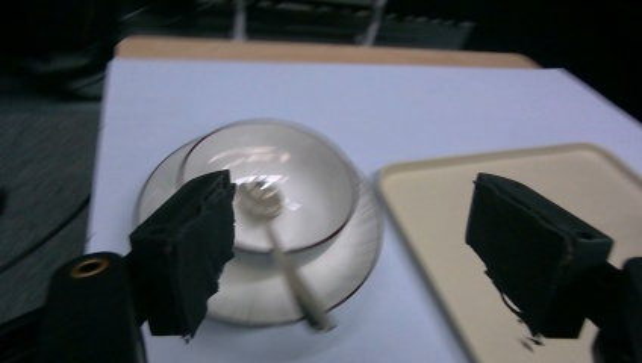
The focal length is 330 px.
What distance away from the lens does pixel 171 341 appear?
202 millimetres

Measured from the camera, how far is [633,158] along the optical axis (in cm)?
48.6

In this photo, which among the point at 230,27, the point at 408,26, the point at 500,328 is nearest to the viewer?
the point at 500,328

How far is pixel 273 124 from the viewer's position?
0.252 m

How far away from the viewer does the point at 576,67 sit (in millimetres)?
1044

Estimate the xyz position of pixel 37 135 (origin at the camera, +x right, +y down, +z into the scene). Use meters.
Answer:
(-0.960, -0.157, 1.101)

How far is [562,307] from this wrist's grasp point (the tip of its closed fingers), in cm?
6.4

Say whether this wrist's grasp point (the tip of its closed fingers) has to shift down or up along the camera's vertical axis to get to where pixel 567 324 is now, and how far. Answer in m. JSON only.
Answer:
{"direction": "down", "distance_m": 0.023}

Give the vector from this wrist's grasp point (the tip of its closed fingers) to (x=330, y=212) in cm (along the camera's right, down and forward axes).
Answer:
(-0.2, 1.5, 12.9)

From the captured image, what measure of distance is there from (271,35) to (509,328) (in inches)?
73.68

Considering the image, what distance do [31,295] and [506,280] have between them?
1055mm

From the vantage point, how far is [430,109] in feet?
1.503

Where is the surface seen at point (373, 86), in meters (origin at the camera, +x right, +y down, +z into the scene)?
(0.074, -0.135, 0.468)

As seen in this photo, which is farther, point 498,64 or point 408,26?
point 408,26

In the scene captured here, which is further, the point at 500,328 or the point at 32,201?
the point at 32,201

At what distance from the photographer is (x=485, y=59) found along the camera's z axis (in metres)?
0.664

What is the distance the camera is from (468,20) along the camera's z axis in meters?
2.465

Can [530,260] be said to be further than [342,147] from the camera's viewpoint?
No

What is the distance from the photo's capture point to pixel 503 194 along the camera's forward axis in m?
0.085

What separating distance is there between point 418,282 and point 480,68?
48.5 centimetres

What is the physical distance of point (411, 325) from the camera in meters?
0.242

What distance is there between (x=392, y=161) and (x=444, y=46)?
2.200m

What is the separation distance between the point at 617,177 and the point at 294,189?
17.73 inches

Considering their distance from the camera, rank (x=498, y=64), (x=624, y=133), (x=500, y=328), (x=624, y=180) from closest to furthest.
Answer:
(x=500, y=328), (x=624, y=180), (x=624, y=133), (x=498, y=64)

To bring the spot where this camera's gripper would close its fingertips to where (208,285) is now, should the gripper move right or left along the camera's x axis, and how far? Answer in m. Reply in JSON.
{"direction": "left", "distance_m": 0.037}

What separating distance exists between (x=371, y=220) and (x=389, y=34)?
7.182 feet

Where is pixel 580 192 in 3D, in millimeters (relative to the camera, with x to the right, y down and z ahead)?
(317, 13, 398)
